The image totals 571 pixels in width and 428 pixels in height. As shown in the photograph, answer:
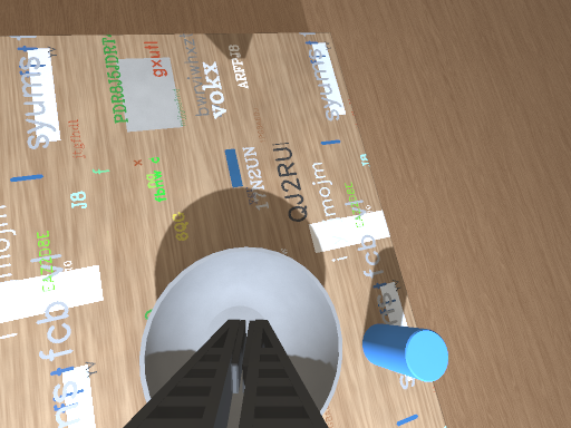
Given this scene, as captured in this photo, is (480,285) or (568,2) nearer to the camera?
(480,285)

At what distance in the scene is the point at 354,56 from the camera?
1.375 metres

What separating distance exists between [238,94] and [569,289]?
5.301 feet

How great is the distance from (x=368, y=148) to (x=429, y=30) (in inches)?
27.31

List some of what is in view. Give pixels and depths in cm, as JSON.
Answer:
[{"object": "cylinder", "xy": [406, 350], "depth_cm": 25.5}, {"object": "bowl", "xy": [247, 298], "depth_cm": 29.7}]

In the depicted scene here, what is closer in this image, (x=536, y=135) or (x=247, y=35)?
(x=247, y=35)

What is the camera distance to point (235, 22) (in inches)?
49.93

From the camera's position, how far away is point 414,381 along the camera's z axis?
1.062 ft

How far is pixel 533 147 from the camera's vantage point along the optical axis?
1512 mm

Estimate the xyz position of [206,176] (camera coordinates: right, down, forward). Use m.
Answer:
(-0.073, -0.035, 0.320)

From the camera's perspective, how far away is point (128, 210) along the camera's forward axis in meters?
0.295

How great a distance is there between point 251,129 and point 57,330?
0.235 meters

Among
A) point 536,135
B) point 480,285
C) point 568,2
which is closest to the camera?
point 480,285

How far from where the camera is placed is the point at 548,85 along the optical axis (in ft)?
5.374

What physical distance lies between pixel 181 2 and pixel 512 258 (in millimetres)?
1558

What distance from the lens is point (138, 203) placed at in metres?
0.298

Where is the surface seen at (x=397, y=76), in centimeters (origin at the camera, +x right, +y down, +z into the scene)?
(45.7, -56.2, 140.8)

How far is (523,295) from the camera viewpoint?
4.289ft
